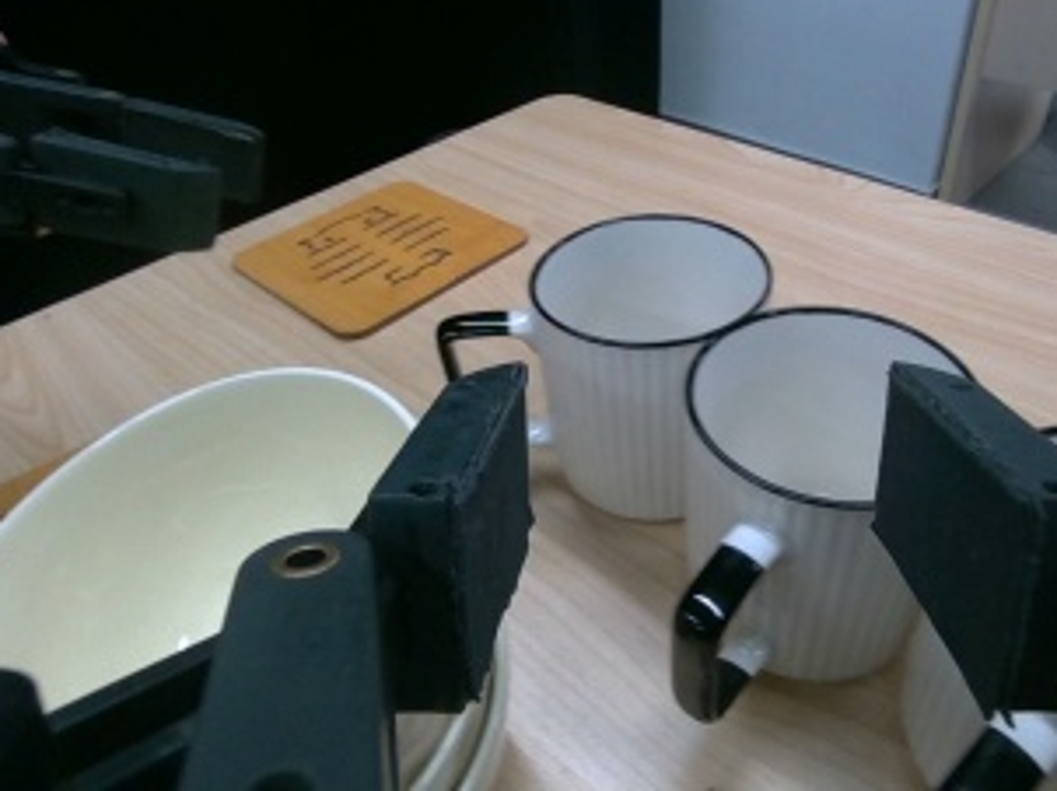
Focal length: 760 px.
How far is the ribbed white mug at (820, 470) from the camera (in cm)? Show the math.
Actual span ≈ 11.9 cm
Endpoints: (809, 676), (829, 309)
Span in the image = √((829 - 809)² + (676 - 309)²) = 368 px
Depth = focal length · actual span / span in the image = 760 · 11.9 / 368 = 24.6 cm
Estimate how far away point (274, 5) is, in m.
1.113
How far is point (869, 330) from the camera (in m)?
0.251
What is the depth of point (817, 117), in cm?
168.3
